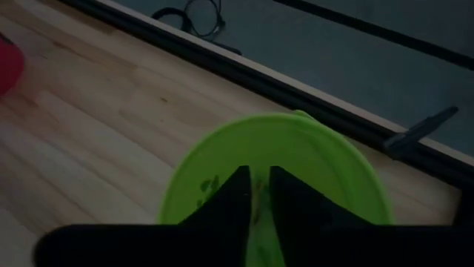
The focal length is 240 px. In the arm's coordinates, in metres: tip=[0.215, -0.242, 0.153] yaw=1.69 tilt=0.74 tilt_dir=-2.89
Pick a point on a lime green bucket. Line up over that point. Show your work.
Lime green bucket: pixel (326, 159)
Spot straight below the gripper: (266, 206)
Gap right in the image ≈ 0.044 m
Gap up in the image ≈ 0.023 m
Image right, in the arm's axes = (cos(yaw), sin(yaw)) = (cos(1.69), sin(1.69)) = (-0.119, 0.993)
Image up, in the arm's axes = (-sin(yaw), cos(yaw)) = (-0.993, -0.119)
Move = gap right × image right + gap up × image up = 0.044 × (-0.119, 0.993) + 0.023 × (-0.993, -0.119) = (-0.028, 0.041) m
New position = tip + move = (0.215, -0.242) + (-0.028, 0.041) = (0.187, -0.201) m
Distance to move = √((-0.028)² + 0.041²) = 0.050 m
Lined up already (within 0.02 m)? 0.050 ≥ 0.02, so no
